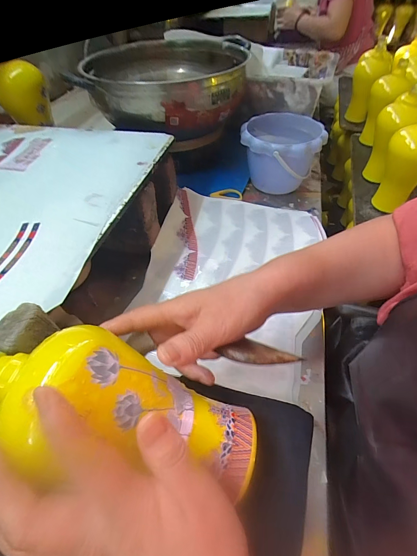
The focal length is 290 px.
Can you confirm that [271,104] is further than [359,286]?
Yes

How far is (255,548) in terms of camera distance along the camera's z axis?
22.0 cm

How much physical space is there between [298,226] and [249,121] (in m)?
0.228

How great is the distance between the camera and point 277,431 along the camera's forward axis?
0.871 feet

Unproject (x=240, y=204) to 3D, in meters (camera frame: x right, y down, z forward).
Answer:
(0.061, -0.140, 0.557)

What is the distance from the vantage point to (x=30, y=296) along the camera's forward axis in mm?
274

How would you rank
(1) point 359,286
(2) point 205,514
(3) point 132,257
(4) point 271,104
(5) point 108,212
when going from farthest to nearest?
(4) point 271,104 → (3) point 132,257 → (5) point 108,212 → (1) point 359,286 → (2) point 205,514

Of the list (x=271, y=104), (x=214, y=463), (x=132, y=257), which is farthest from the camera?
(x=271, y=104)

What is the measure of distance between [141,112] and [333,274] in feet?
1.365

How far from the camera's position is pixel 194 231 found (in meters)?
0.515

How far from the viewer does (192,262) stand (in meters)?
0.469

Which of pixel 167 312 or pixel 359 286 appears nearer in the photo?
pixel 167 312

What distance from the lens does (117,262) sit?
472 millimetres

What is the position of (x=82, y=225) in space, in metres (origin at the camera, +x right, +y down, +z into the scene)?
(-0.147, -0.061, 0.339)

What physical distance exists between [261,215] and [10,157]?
1.398 ft

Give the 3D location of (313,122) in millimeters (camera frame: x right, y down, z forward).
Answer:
(205, -302, 565)

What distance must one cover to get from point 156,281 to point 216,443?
278mm

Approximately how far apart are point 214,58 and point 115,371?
72.1 cm

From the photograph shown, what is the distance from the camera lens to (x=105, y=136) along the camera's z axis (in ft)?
1.596

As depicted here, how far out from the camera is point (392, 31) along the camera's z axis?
6.587 feet

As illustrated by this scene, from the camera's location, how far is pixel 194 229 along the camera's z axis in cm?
51.6

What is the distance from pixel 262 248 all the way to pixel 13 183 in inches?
15.07

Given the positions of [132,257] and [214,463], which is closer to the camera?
[214,463]
